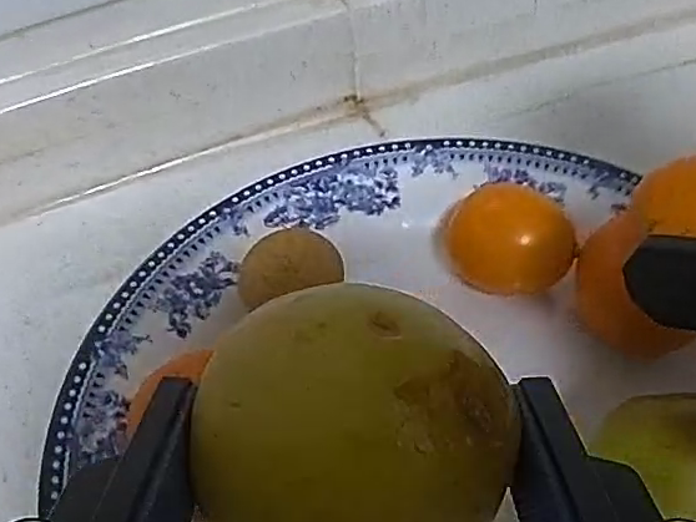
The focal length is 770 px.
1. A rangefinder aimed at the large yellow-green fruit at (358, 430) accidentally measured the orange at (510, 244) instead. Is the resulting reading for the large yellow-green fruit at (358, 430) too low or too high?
Too high.
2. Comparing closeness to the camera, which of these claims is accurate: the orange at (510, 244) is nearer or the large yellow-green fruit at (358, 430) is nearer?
The large yellow-green fruit is nearer.
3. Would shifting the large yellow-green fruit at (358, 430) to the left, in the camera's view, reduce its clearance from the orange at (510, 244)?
No.
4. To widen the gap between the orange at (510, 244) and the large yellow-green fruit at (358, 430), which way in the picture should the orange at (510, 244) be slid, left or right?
Right.
